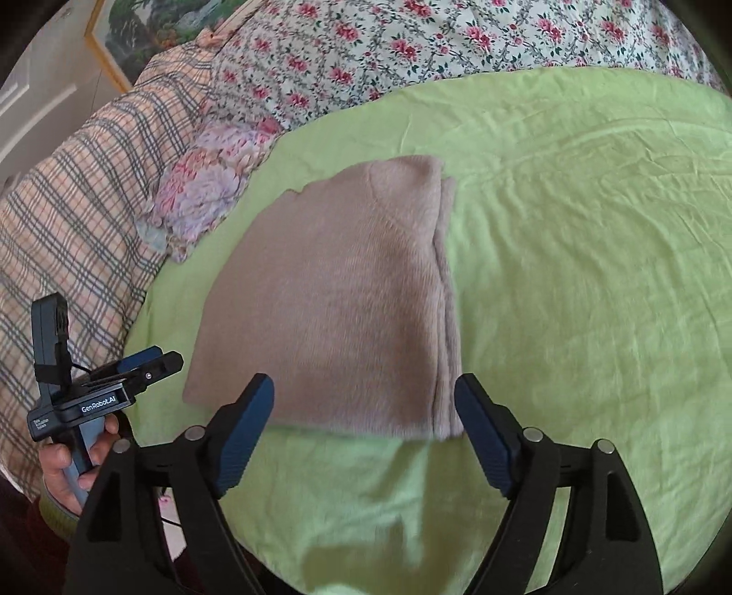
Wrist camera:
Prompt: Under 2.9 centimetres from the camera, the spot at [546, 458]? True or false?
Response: False.

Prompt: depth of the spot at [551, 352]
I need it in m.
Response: 0.135 metres.

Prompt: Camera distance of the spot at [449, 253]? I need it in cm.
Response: 23.4 centimetres.

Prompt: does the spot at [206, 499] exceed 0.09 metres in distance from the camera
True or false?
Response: False.

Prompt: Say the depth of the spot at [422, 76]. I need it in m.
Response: 0.404 metres.

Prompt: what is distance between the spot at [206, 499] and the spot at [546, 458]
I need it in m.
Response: 0.088 metres.

